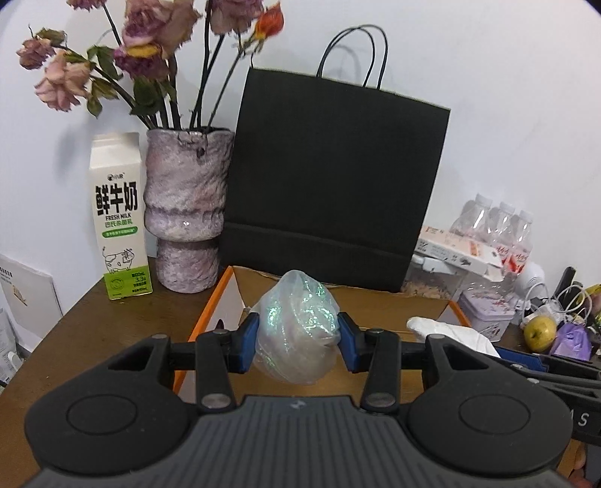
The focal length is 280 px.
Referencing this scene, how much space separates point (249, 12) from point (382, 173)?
0.771 ft

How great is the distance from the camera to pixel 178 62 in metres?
0.358

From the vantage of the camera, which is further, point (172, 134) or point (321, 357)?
point (172, 134)

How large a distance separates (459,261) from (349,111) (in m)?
0.247

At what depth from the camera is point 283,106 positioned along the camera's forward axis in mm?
297

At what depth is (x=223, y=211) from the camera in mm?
375

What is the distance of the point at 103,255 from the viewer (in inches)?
12.47

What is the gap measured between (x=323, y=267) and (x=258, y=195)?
126 mm

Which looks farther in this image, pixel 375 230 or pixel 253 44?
pixel 375 230

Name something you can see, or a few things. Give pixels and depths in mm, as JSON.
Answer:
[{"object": "bench", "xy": [86, 330], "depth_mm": 282}, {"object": "black paper bag", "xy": [331, 180], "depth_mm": 328}]

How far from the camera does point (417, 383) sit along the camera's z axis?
0.307 meters

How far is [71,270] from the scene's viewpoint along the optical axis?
1.771 ft

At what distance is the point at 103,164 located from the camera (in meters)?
0.274

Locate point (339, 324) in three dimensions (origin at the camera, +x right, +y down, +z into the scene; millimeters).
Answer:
(21, 38, 140)

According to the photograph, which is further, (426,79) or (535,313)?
(535,313)

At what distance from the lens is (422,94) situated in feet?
1.206

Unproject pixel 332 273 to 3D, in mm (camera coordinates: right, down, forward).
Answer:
(46, 31, 373)

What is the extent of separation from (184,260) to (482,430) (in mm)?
398
